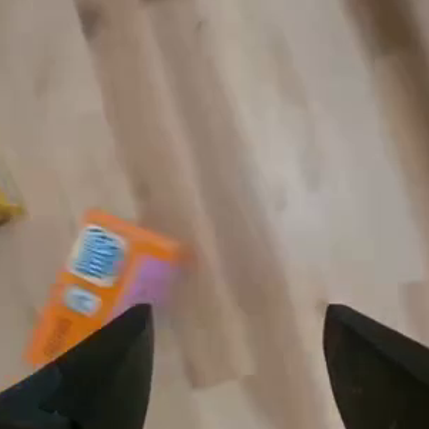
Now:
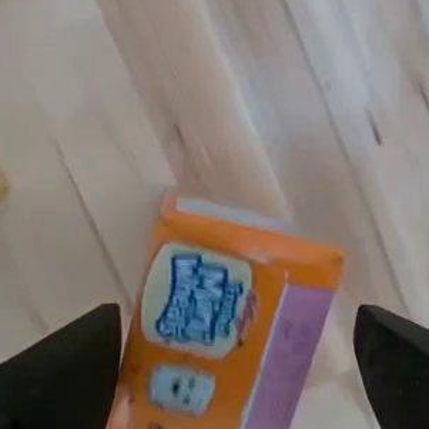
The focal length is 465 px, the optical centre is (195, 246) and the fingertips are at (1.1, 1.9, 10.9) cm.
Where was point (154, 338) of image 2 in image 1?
[72, 270]
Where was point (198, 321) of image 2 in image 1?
[97, 265]
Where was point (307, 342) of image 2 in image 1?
[159, 291]
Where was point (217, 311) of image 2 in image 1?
[107, 262]
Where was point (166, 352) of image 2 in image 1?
[77, 279]
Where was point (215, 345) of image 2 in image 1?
[104, 279]
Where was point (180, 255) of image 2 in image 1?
[93, 231]
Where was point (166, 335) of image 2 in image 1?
[78, 270]
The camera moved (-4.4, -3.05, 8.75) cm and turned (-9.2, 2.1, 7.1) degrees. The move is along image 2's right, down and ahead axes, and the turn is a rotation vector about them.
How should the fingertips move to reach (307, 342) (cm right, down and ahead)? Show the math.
In image 1: (159, 291)
Lens distortion: small
Corrected for the turn = (159, 291) rotated by (9.2, -2.1, -7.1) degrees = (143, 222)
Shift in x = 143 − 307 = -164 px
Pixels from centre = 143 − 195 = -52 px
Depth = (focal length × move right − pixels from centre × move ahead) / shift = (465 × (-4.4) − (-52) × 8.75) / (-164) = (-2046 − (-455)) / (-164) = -1591 / (-164) = 9.7 cm
Right of the camera = (x − centre x) × depth / focal length = (307 − 195) × 9.7 / 465 = 2.3 cm
Down from the camera = (y − centre y) × depth / focal length = (342 − 246) × 9.7 / 465 = 2.0 cm
Offset = (right, down, depth) − fingertips = (2.3, 2.0, 9.7) − (1.1, 1.9, 10.9) = (1.2, 0.1, -1.2) cm
Between the fingers? yes
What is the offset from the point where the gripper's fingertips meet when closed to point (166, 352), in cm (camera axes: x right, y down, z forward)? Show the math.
In image 1: (77, 279)
Lens distortion: small
Corrected for the turn = (77, 279) rotated by (9.2, -2.1, -7.1) degrees = (59, 220)
Shift in y = 220 − 352 = -132 px
Pixels from centre = 220 − 246 = -26 px
Depth = (focal length × move down − pixels from centre × move ahead) / shift = (465 × (-3.05) − (-26) × 8.75) / (-132) = (-1418.25 − (-227.5)) / (-132) = -1190.75 / (-132) = 9.0 cm
Right of the camera = (x − centre x) × depth / focal length = (166 − 195) × 9.0 / 465 = -0.6 cm
Down from the camera = (y − centre y) × depth / focal length = (352 − 246) × 9.0 / 465 = 2.1 cm
Offset = (right, down, depth) − fingertips = (-0.6, 2.1, 9.0) − (1.1, 1.9, 10.9) = (-1.7, 0.2, -1.9) cm
Between the fingers? yes
